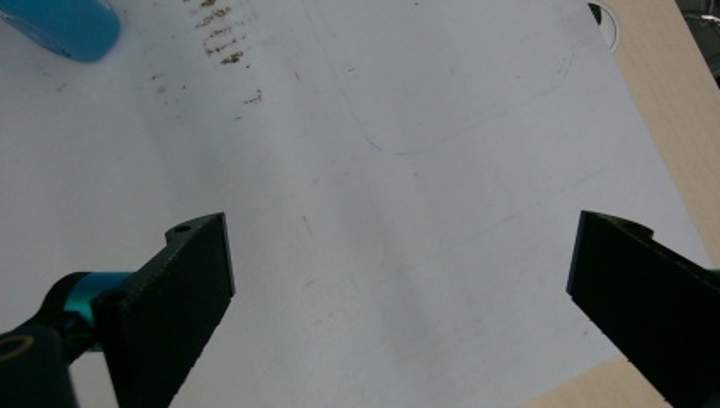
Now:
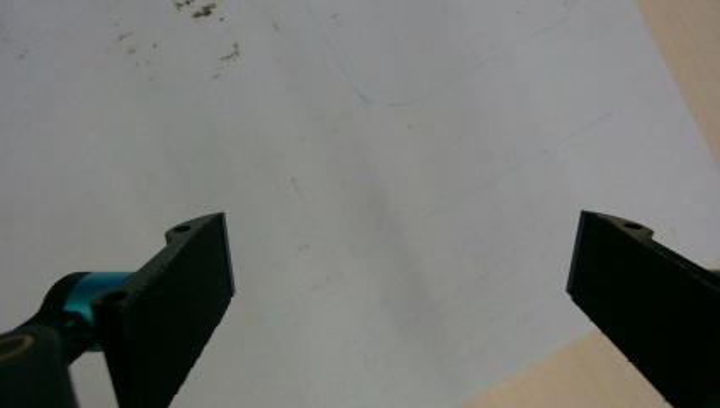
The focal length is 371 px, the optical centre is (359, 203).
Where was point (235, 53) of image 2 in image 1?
[257, 98]
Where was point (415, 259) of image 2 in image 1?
[414, 299]
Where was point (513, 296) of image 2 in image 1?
[505, 339]
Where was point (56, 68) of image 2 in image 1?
[90, 102]
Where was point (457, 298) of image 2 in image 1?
[453, 338]
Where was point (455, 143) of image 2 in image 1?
[457, 192]
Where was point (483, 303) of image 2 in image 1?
[476, 344]
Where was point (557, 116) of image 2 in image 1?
[551, 172]
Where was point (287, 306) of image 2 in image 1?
[291, 339]
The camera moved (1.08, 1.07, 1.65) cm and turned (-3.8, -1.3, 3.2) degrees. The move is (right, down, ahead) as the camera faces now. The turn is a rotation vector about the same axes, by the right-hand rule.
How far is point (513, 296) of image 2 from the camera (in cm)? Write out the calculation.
Same point in image 1: (505, 339)
Lens distortion: small
Without the rotation = (505, 339) rotated by (3.8, 1.3, -3.2) degrees = (518, 304)
Disparity in y = 304 - 296 = 8 px, too small to triangulate
Depth by eye ~ 25.0 cm
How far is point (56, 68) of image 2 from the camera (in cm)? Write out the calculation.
Same point in image 1: (90, 102)
Lens distortion: small
Without the rotation = (90, 102) rotated by (3.8, 1.3, -3.2) degrees = (92, 92)
Disparity in x = 92 - 56 = 36 px
Pixels from centre = 92 - 359 = -267 px
Depth = (focal length * move right - pixels from centre * move ahead) / disparity = (371 * 1.08 - (-267) * 1.65) / 36 = (400.68 - (-440.55)) / 36 = 841.23 / 36 = 23.4 cm
